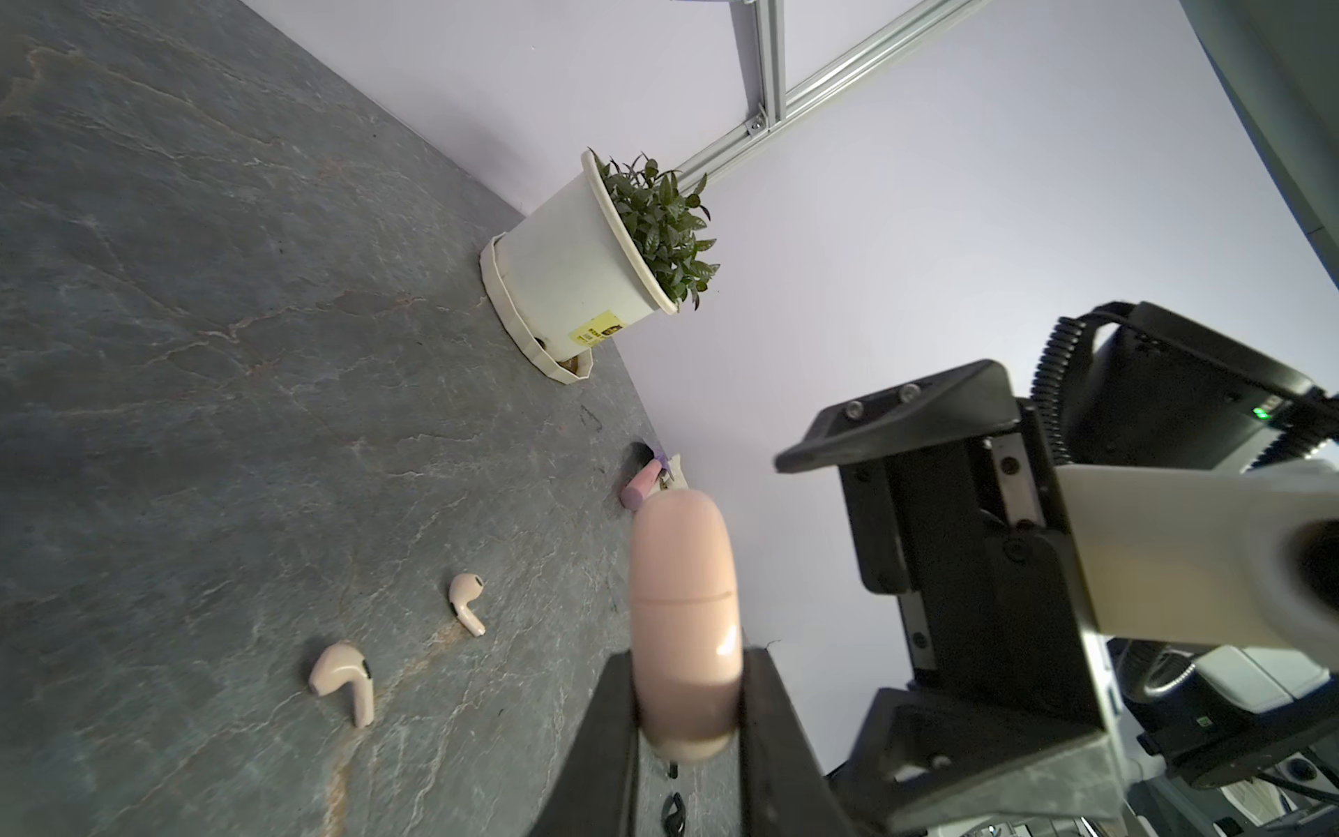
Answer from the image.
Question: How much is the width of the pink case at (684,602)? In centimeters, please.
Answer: approximately 1.9 cm

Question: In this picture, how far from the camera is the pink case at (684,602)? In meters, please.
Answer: approximately 0.080 m

